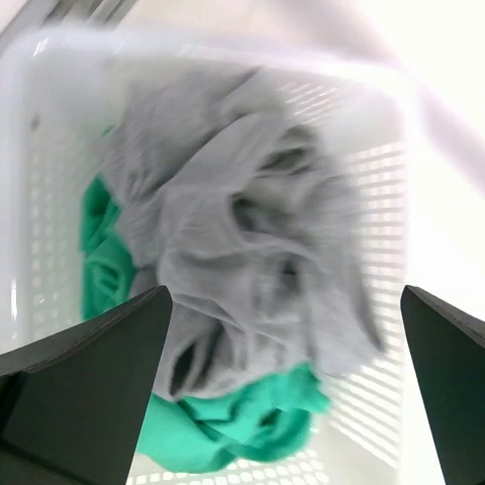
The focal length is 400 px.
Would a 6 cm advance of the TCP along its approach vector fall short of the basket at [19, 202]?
Yes.

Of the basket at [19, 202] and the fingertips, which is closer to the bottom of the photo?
The fingertips.

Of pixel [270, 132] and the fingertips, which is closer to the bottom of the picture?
The fingertips.

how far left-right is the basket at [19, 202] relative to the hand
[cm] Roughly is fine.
left 15

